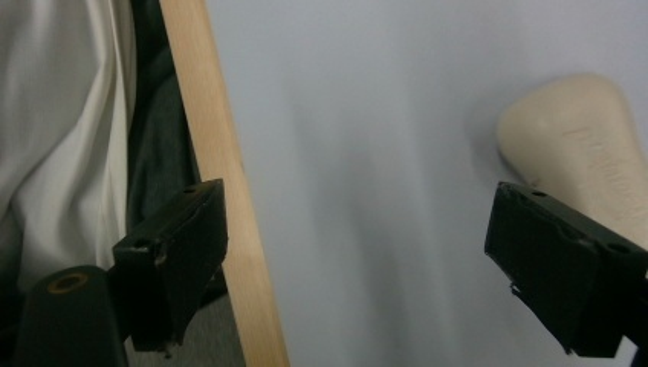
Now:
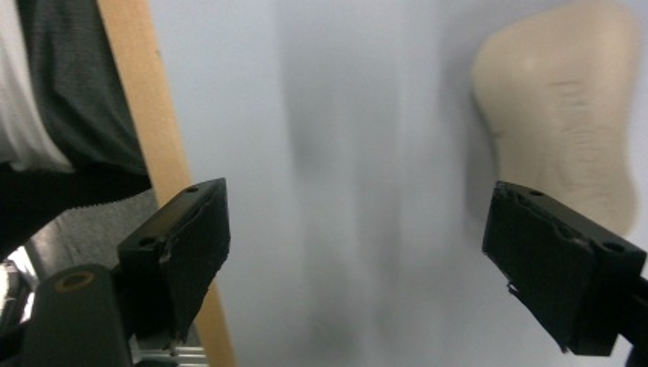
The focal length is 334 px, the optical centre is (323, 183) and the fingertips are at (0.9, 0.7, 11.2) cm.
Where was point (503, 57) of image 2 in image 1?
[519, 121]
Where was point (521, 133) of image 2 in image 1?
[557, 178]
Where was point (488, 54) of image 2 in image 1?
[505, 121]
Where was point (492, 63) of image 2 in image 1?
[511, 127]
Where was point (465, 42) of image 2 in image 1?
[486, 119]
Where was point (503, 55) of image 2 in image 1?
[518, 120]
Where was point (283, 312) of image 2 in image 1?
out of view
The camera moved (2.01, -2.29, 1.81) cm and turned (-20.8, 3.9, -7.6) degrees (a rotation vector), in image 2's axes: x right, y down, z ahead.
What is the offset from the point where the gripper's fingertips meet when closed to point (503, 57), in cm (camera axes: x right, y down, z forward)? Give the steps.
Same point in image 1: (519, 121)
Lens distortion: small
Corrected for the turn = (519, 121) rotated by (20.8, -3.9, 7.6) degrees = (528, 16)
Shift in y = 16 - 57 = -41 px
Pixels from centre = 16 - 183 = -167 px
Depth = (focal length × move down - pixels from centre × move ahead) / shift = (334 × (-2.29) - (-167) × 1.81) / (-41) = (-764.86 - (-302.27)) / (-41) = -462.59 / (-41) = 11.3 cm
Right of the camera = (x - centre x) × depth / focal length = (503 - 323) × 11.3 / 334 = 6.1 cm
Down from the camera = (y - centre y) × depth / focal length = (57 - 183) × 11.3 / 334 = -4.3 cm
From the fingertips = (right, down, depth) - fingertips = (6.1, -4.3, 11.3) - (0.9, 0.7, 11.2) = (5.2, -5.0, 0.1) cm
If I closed now, would that point be between the fingertips? no
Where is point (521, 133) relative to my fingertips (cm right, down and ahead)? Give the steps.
Same point in image 1: (557, 178)
Lens distortion: small
Corrected for the turn = (557, 178) rotated by (20.8, -3.9, 7.6) degrees = (543, 85)
Shift in y = 85 - 133 = -48 px
Pixels from centre = 85 - 183 = -98 px
Depth = (focal length × move down - pixels from centre × move ahead) / shift = (334 × (-2.29) - (-98) × 1.81) / (-48) = (-764.86 - (-177.38)) / (-48) = -587.48 / (-48) = 12.2 cm
Right of the camera = (x - centre x) × depth / focal length = (521 - 323) × 12.2 / 334 = 7.2 cm
Down from the camera = (y - centre y) × depth / focal length = (133 - 183) × 12.2 / 334 = -1.8 cm
From the fingertips = (right, down, depth) - fingertips = (7.2, -1.8, 12.2) - (0.9, 0.7, 11.2) = (6.3, -2.5, 1.0) cm
If I closed now, would that point be between the fingertips? no
